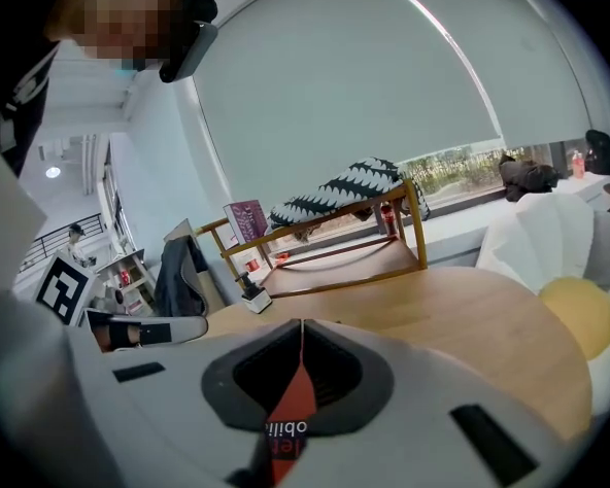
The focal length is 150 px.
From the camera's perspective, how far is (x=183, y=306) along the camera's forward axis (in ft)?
1.827

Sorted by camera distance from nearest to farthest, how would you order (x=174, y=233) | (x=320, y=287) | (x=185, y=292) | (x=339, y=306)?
(x=339, y=306) < (x=320, y=287) < (x=185, y=292) < (x=174, y=233)

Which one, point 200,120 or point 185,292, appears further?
point 200,120

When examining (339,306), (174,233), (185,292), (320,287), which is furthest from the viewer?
(174,233)

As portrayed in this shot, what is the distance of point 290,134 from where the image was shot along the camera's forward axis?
30.65 inches

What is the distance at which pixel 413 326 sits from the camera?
230 mm

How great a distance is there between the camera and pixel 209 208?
904 mm

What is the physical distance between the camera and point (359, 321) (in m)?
0.301

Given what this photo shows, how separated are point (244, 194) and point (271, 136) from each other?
423 millimetres

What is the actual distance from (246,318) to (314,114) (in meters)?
1.004

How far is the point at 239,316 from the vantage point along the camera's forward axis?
488 mm

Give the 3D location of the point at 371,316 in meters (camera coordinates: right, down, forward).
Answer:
(0.141, 0.154, 0.299)

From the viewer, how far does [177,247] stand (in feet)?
2.199

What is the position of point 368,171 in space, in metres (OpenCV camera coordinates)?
(0.143, -0.164, 0.320)

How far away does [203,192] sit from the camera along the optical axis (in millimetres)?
874

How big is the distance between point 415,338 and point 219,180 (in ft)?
4.229

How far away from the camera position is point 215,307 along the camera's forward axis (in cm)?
109.2

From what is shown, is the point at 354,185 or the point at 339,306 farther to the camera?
the point at 339,306

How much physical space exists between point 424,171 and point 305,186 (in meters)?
0.758

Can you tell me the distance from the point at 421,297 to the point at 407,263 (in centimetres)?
15.7

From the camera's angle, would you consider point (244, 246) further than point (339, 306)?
Yes

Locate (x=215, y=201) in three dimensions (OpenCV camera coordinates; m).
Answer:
(-0.602, -0.291, 0.946)

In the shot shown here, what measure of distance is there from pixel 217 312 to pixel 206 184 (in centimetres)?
81.2
